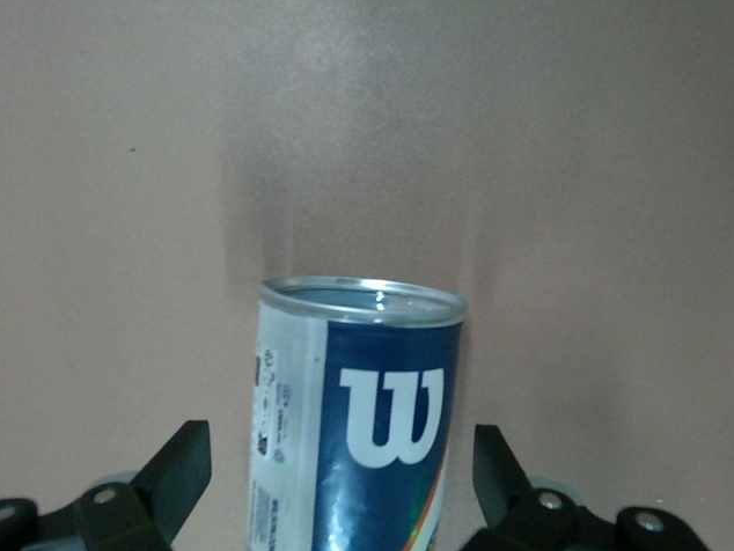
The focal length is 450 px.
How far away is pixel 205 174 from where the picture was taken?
0.20m

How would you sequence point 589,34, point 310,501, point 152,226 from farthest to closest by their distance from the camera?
point 152,226, point 589,34, point 310,501

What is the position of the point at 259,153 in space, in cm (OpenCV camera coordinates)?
(-4.7, -5.4, 19.9)

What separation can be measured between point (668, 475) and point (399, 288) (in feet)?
0.48

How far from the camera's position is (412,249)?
198 millimetres

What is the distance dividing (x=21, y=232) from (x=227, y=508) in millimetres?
165

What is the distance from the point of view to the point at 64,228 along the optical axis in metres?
0.21

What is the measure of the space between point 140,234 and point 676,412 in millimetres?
255

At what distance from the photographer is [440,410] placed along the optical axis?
14.4 centimetres

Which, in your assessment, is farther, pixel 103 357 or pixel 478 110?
pixel 103 357

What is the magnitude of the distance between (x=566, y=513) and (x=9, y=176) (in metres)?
0.26

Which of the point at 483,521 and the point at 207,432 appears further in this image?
the point at 483,521

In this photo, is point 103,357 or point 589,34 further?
point 103,357

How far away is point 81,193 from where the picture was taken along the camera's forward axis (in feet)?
0.68

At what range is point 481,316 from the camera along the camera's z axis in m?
0.20

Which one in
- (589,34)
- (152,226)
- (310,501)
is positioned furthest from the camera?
(152,226)

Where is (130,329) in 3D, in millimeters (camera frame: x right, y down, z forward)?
(-112, 26, 212)

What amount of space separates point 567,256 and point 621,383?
6.2cm

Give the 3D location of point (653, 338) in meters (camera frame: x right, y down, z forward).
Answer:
(0.125, 0.027, 0.193)

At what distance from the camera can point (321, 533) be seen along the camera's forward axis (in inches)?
5.38

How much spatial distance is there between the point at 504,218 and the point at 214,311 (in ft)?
0.45

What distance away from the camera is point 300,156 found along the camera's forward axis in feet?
0.65

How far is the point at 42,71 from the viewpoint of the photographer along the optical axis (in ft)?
0.67
